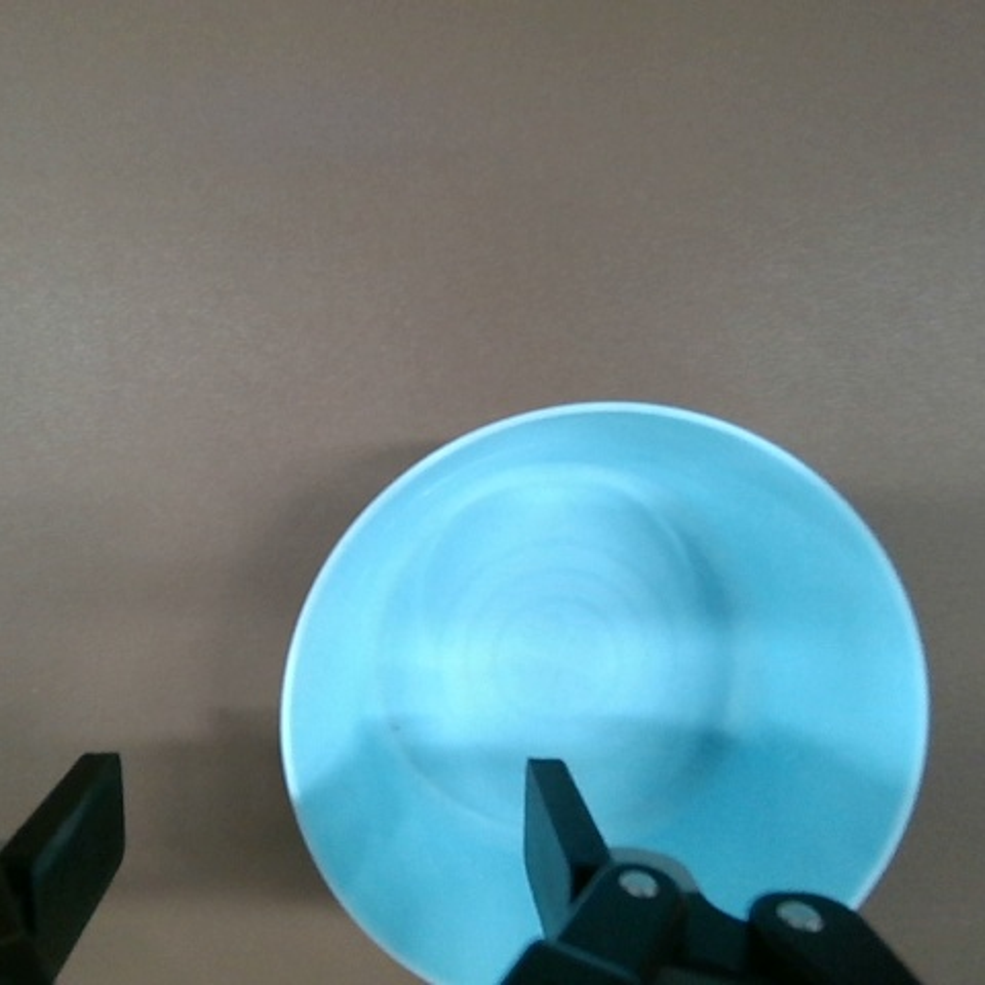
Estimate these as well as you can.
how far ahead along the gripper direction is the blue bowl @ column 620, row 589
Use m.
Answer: Approx. 0.029 m
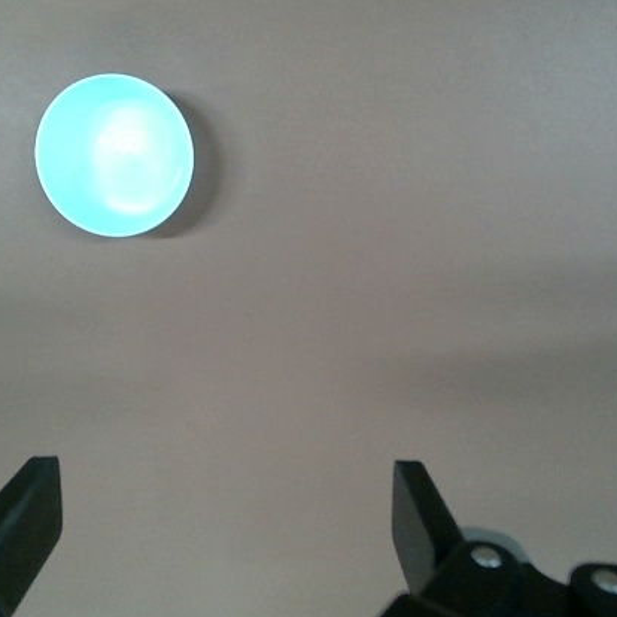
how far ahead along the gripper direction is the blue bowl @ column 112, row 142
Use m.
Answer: Approx. 0.319 m
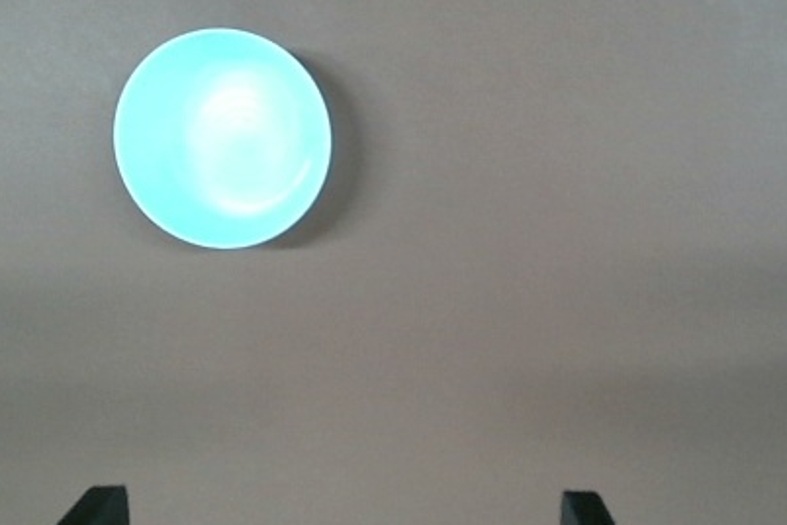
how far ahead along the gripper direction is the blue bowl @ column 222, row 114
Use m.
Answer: Approx. 0.301 m
